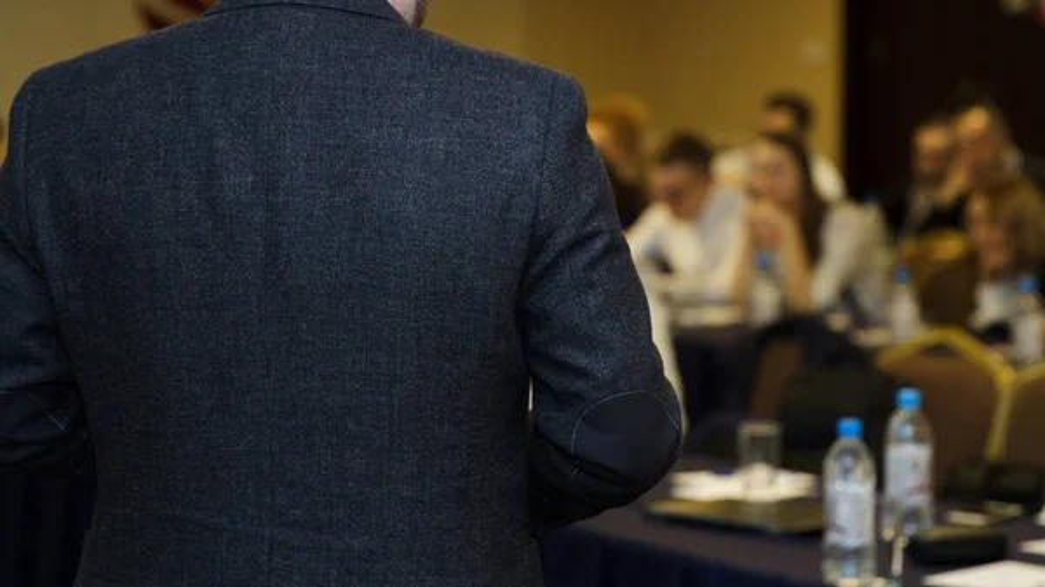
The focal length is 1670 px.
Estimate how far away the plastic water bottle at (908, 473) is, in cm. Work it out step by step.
Opposite edges: (908, 387), (908, 535)
True span ≈ 27.5 cm
Span in pixels = 535 − 387 = 148 px
Distance = focal length × true span / span in pixels = 1670 × 27.5 / 148 = 310.3 cm
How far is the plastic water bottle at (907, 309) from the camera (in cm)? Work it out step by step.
Opposite edges: (895, 267), (910, 339)
True span ≈ 28.1 cm
Span in pixels = √((910 − 895)² + (339 − 267)²) = 74 px
Distance = focal length × true span / span in pixels = 1670 × 28.1 / 74 = 634.1 cm
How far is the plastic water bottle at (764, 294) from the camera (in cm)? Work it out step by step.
Opposite edges: (767, 250), (765, 327)
True span ≈ 32.7 cm
Span in pixels = √((767 − 765)² + (327 − 250)²) = 77 px
Distance = focal length × true span / span in pixels = 1670 × 32.7 / 77 = 709.2 cm
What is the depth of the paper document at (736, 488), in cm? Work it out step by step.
Opposite edges: (670, 487), (818, 485)
True span ≈ 30.2 cm
Span in pixels = √((818 − 670)² + (487 − 485)²) = 148 px
Distance = focal length × true span / span in pixels = 1670 × 30.2 / 148 = 340.8 cm
